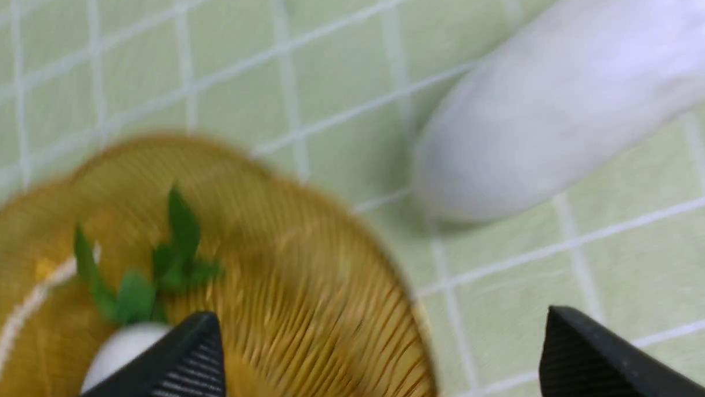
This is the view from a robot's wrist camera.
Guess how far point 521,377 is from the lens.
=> about 18.7 centimeters
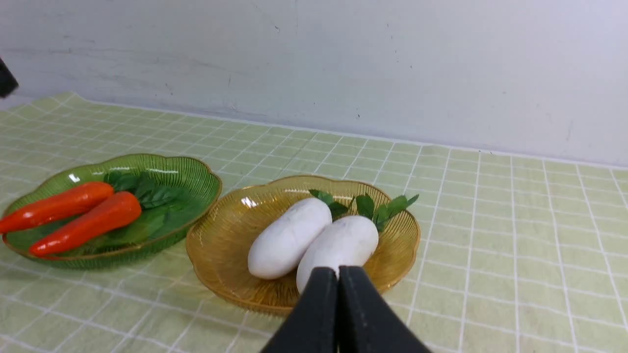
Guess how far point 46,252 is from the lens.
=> about 45.0 centimeters
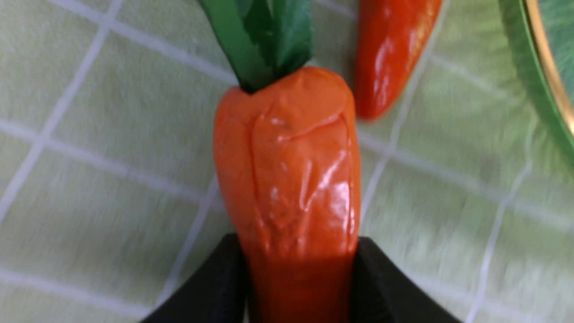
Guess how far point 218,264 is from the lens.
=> about 9.7 centimeters
